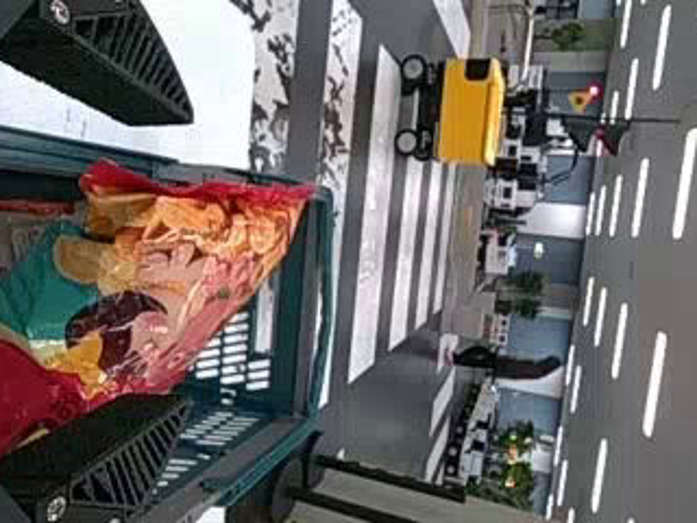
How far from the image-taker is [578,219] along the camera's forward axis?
41.381 ft

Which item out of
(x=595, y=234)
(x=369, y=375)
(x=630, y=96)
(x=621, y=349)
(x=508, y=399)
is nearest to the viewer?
(x=369, y=375)

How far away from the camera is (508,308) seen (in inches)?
517.85

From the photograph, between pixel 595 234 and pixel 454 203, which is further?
pixel 595 234

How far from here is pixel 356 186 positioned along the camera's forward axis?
2883mm

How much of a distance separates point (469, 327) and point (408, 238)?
2.698m

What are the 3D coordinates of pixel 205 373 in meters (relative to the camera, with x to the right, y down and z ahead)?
(-0.124, 0.098, 0.417)

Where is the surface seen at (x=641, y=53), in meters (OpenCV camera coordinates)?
(5.346, -3.802, 8.302)

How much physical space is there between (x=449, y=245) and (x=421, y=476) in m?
3.221

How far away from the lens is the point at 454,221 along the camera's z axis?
20.829 ft

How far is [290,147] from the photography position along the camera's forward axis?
2104 mm

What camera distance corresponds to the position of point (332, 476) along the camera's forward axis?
9.795 feet

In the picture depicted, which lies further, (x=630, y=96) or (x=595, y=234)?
(x=595, y=234)

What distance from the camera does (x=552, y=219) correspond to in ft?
42.267

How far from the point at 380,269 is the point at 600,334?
747.4 centimetres

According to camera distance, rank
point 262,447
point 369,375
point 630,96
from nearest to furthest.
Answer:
point 262,447 → point 369,375 → point 630,96

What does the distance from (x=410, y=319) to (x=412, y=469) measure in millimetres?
2255

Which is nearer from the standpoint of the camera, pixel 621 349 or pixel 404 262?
pixel 404 262

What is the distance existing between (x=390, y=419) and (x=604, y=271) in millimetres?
7310

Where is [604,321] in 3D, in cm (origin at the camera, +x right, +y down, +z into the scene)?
(501.3, 117.5, 900.2)

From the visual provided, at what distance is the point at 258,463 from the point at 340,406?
2.910m

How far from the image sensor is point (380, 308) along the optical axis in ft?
12.069

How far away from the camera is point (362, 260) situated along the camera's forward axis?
315.3 centimetres
